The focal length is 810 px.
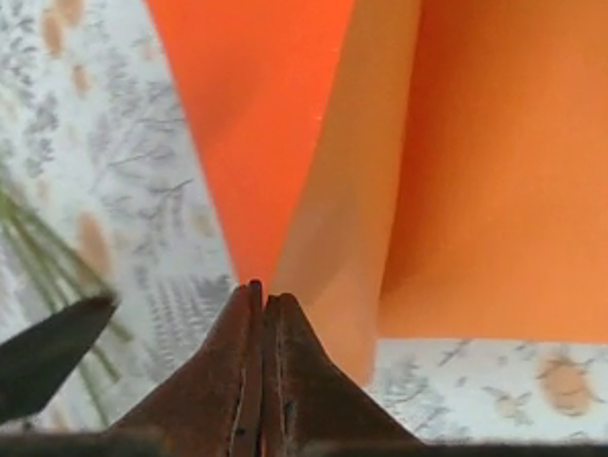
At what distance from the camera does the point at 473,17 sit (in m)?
0.244

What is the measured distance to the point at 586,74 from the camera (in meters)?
0.224

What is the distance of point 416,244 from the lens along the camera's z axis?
0.969 ft

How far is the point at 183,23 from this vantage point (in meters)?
0.370

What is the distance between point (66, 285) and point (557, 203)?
17.74 inches

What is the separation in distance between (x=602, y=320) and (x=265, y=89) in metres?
0.164

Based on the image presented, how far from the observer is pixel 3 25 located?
0.544 meters

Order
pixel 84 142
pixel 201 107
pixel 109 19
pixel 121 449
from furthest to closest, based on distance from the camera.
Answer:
1. pixel 84 142
2. pixel 109 19
3. pixel 201 107
4. pixel 121 449

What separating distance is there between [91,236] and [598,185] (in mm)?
384

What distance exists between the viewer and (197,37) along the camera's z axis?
0.364 meters

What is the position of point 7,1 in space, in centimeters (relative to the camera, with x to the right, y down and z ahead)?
(-19.8, -15.2, 52.4)

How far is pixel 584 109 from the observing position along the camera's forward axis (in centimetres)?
22.9

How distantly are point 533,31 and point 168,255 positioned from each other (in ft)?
0.918

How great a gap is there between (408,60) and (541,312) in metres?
0.092

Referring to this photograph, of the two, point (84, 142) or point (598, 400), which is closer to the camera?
point (598, 400)

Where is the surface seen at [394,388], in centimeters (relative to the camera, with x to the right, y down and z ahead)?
(3.7, 6.6, 33.8)

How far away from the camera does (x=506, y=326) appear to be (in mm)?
278

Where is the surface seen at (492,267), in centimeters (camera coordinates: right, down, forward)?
(6.3, 1.3, 27.4)

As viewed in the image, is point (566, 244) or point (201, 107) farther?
point (201, 107)

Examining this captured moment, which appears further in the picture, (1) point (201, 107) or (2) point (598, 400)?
(1) point (201, 107)

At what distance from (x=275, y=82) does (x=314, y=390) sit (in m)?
0.248

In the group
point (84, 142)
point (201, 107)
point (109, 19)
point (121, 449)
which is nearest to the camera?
point (121, 449)

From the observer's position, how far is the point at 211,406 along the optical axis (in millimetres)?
90
